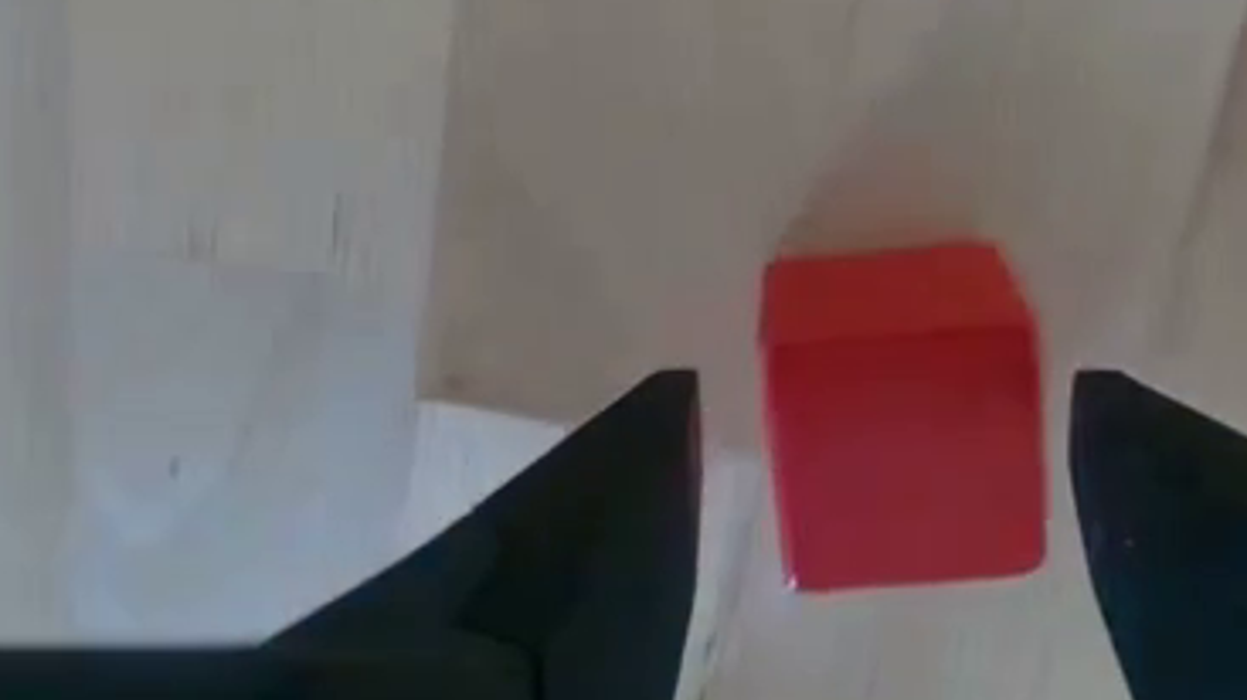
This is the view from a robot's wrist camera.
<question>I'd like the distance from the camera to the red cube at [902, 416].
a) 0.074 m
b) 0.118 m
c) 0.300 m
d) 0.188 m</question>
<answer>b</answer>
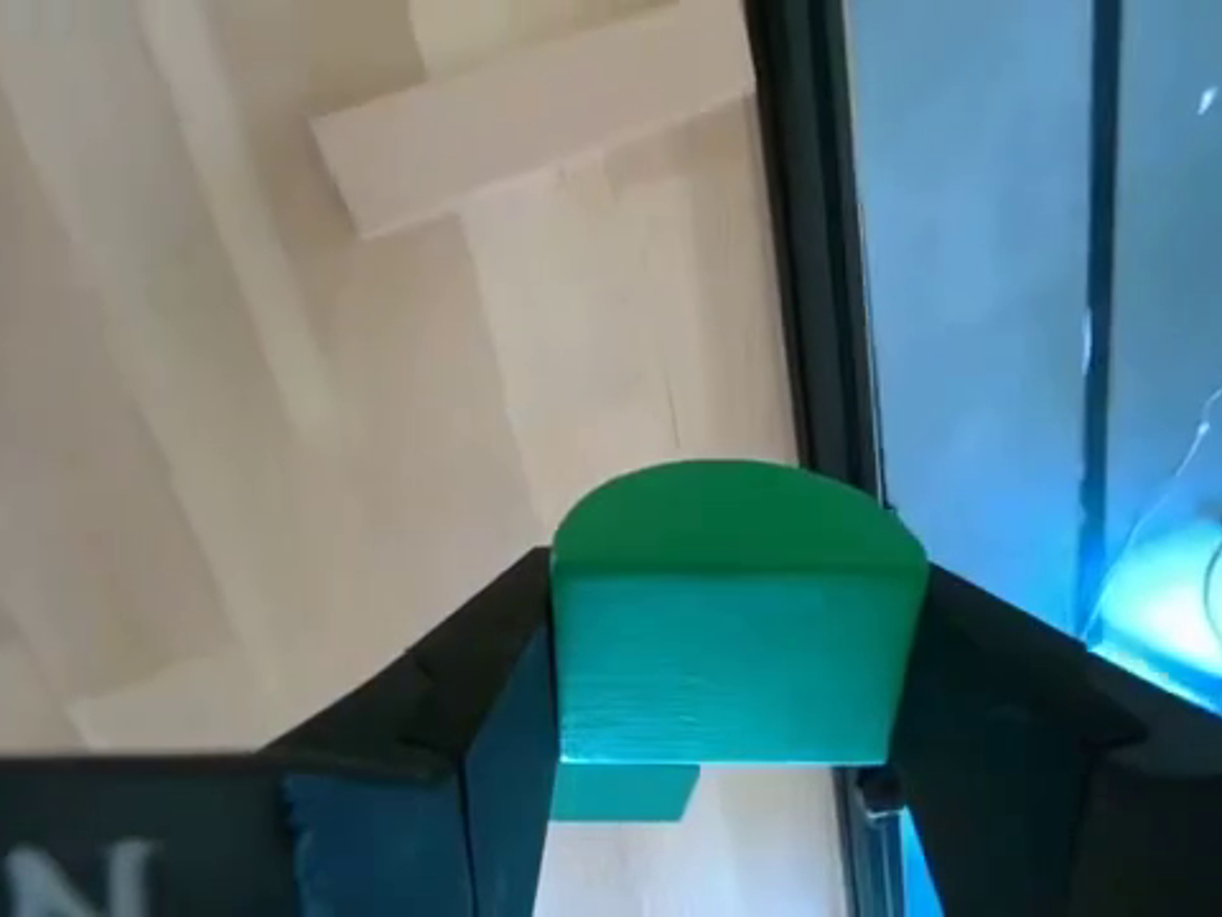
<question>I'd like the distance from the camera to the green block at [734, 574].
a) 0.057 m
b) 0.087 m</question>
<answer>b</answer>
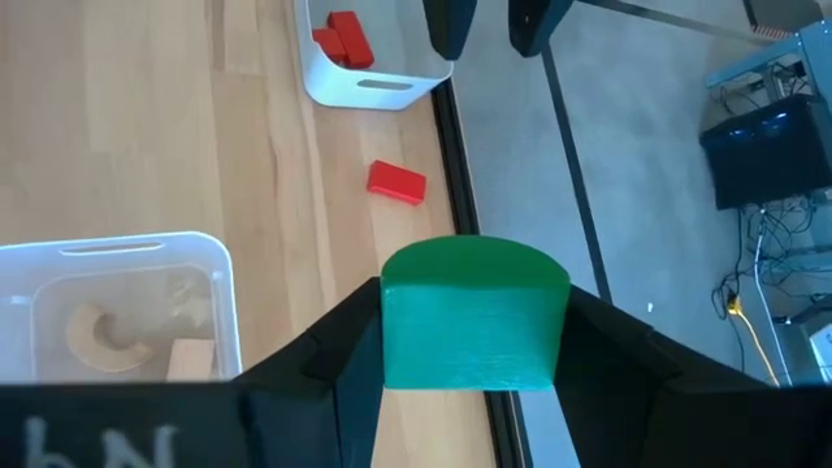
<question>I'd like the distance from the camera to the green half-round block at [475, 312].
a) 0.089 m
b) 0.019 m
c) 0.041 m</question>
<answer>a</answer>
